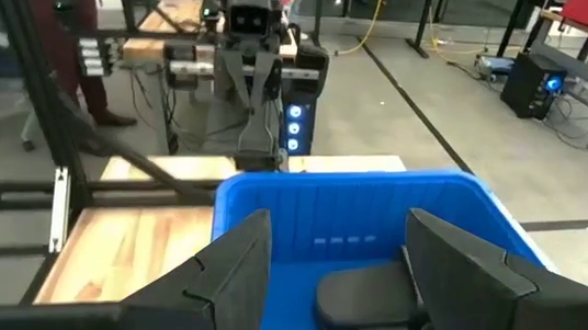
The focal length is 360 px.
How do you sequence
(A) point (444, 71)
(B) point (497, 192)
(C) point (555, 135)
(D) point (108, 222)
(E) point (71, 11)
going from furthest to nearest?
(A) point (444, 71)
(C) point (555, 135)
(B) point (497, 192)
(E) point (71, 11)
(D) point (108, 222)

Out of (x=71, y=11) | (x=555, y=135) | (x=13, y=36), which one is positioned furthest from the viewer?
(x=555, y=135)

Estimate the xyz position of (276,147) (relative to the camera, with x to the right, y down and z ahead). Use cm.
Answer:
(-3.3, -3.6, 72.5)

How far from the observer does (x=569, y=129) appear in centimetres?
308.5

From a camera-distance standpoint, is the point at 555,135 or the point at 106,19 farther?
the point at 555,135

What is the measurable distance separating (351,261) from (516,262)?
63.9cm

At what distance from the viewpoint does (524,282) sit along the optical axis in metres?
0.063

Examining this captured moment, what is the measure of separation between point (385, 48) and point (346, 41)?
0.525 m

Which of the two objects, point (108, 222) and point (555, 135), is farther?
point (555, 135)

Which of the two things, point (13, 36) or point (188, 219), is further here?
point (188, 219)

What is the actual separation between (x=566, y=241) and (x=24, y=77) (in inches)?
100.32

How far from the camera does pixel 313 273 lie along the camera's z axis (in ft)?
2.159

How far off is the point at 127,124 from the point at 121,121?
0.045 meters

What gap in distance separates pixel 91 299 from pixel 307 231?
372 millimetres

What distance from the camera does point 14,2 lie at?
0.536 metres

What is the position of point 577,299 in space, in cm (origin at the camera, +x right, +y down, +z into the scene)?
(4.7, 2.2, 5.7)

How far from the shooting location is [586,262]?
1.890 metres

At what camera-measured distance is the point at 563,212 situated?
2.222m

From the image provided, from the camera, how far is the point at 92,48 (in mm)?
1684

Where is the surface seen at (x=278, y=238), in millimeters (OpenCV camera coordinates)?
(-27, 130, 638)

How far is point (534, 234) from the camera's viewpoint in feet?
6.670

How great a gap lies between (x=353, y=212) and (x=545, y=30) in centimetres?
382.8

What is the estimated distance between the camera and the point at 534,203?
2.274 meters
